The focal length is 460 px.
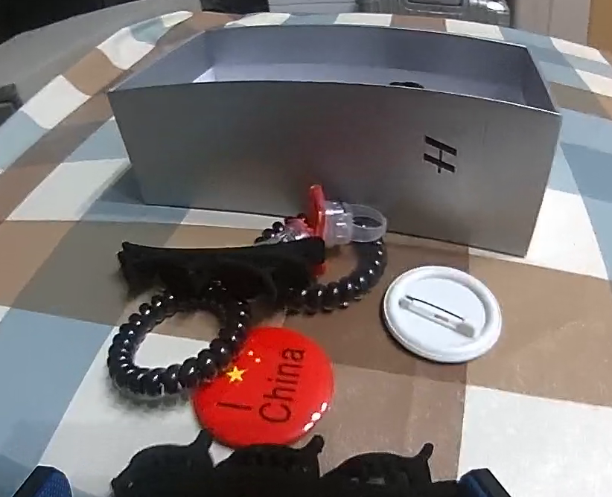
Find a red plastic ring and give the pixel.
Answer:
(332,218)

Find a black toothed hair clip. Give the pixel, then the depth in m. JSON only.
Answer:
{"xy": [291, 478], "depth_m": 0.107}

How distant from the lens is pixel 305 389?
0.422ft

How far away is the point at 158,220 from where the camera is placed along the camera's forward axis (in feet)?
0.695

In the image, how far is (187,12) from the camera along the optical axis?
1.796 feet

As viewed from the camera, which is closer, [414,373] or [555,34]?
[414,373]

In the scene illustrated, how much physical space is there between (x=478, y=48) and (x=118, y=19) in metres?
0.444

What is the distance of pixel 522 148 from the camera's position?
0.148 m

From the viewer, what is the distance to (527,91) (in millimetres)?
197

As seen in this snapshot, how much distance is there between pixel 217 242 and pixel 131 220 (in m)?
0.053

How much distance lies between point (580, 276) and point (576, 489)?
0.092 m

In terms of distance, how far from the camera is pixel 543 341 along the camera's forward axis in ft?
0.468

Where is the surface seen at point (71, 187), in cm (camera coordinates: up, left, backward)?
(4.2, 13.9, -25.1)

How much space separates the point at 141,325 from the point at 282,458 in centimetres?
7.3

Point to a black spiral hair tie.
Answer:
(172, 352)

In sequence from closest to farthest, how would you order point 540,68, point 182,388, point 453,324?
point 182,388 → point 453,324 → point 540,68

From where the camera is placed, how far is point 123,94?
180 mm

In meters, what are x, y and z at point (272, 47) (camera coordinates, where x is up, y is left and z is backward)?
(0.116, 0.017, -0.245)

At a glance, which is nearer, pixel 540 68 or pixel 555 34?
pixel 540 68

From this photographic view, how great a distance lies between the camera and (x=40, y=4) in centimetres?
163.3

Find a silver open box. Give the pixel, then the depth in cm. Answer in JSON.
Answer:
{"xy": [328, 151], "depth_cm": 17.4}
